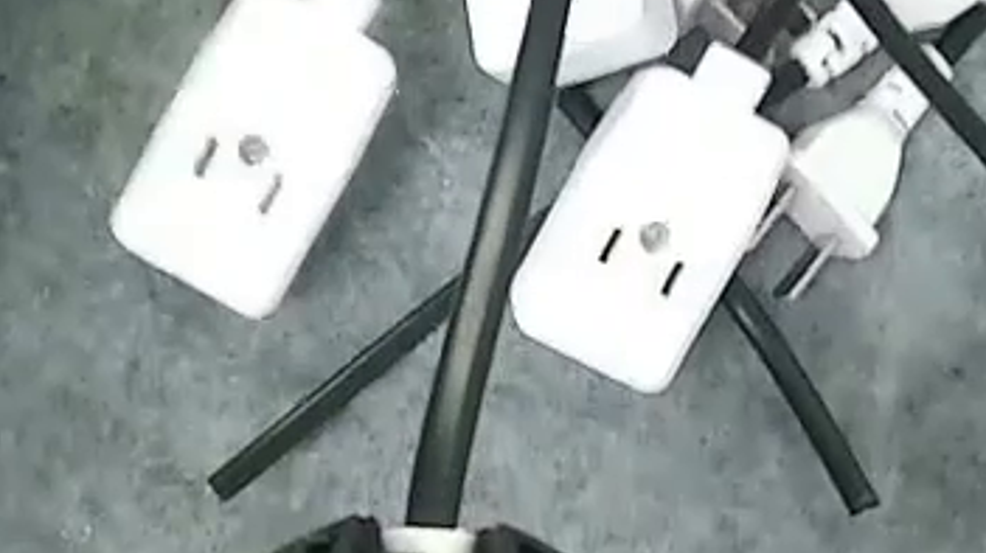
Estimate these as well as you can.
The estimated width of the thin white plug located at (x=633, y=259) is 3.3 centimetres.
The range from the camera to the thin white plug located at (x=633, y=259) is 21.5 centimetres.
End to end, the thin white plug located at (x=633, y=259) spans about 5.8 centimetres.
